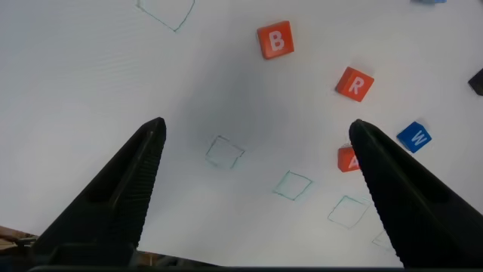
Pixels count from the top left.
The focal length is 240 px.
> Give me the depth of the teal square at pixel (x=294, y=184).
Around 34.2 centimeters.
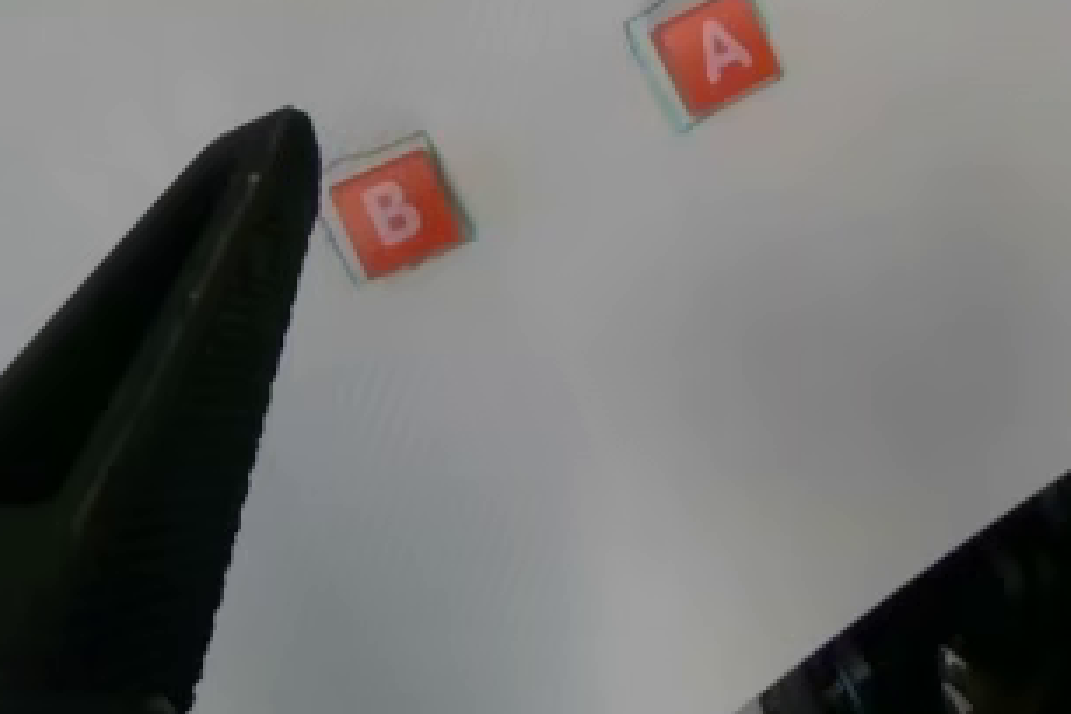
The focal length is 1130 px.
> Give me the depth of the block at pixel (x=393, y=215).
Around 33.0 centimeters.
